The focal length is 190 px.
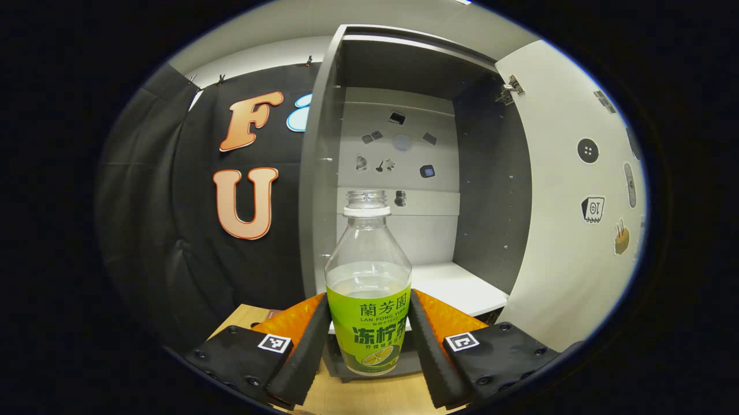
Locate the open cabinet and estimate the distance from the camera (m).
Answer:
(404, 173), 0.476 m

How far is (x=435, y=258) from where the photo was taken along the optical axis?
0.499 m

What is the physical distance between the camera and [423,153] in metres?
0.480

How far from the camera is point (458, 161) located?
487 mm

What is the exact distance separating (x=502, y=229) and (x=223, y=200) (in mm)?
919

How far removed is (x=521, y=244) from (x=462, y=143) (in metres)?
0.361

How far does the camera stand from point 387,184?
1.546 feet

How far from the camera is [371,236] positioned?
11.5cm

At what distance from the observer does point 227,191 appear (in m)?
0.581

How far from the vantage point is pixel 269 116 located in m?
0.600

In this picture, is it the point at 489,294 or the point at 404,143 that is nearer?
the point at 489,294

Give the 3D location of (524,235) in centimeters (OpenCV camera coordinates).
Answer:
(28.8, 5.5, 24.7)

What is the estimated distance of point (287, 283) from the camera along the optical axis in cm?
63.6

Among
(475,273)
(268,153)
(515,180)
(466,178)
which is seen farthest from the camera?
(268,153)

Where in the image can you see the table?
(369,395)

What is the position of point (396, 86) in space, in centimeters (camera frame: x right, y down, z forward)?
(8.5, -42.9, 44.2)

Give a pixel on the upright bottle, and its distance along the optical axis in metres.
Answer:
(368, 288), 0.101 metres

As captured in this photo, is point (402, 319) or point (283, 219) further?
point (283, 219)

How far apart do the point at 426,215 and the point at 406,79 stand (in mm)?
451

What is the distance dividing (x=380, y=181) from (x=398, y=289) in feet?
1.283
